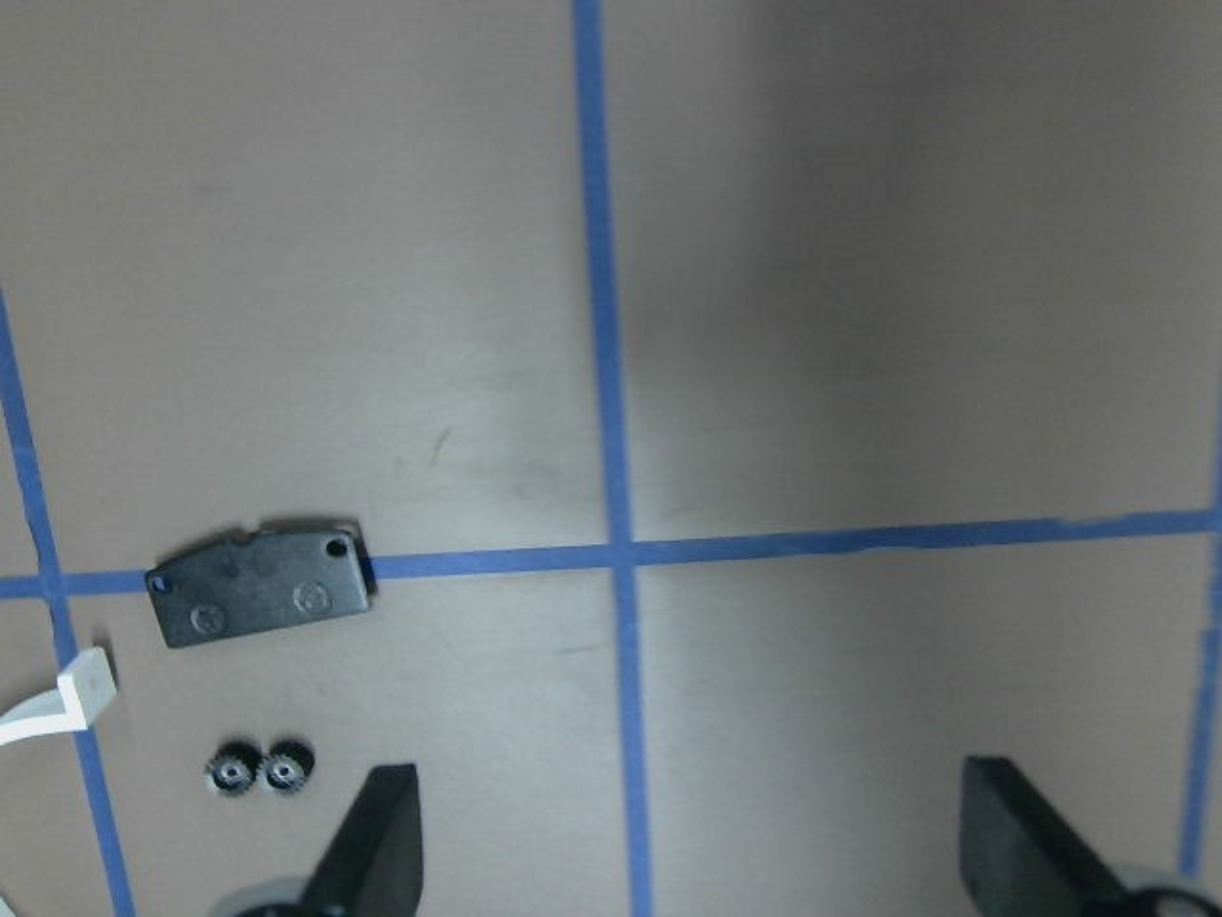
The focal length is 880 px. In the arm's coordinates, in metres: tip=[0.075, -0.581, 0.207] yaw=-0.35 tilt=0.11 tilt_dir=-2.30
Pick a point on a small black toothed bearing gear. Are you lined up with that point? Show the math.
Small black toothed bearing gear: pixel (231, 772)
Spot straight below the gripper: (667, 494)
Error right in the picture ≈ -0.195 m
Error up in the picture ≈ -0.129 m
Picture right, in the arm's axes = (cos(yaw), sin(yaw)) = (cos(-0.35), sin(-0.35)) = (0.939, -0.343)
Picture up, in the arm's axes = (-sin(yaw), cos(yaw)) = (0.343, 0.939)
Move = error right × picture right + error up × picture up = -0.195 × (0.939, -0.343) + (-0.129) × (0.343, 0.939) = (-0.227, -0.054) m
Goal = tip + move = (0.075, -0.581) + (-0.227, -0.054) = (-0.152, -0.635) m
Length of the move = √((-0.227)² + (-0.054)²) = 0.233 m
Lined up (within 0.02 m)? 0.233 ≥ 0.02, so no
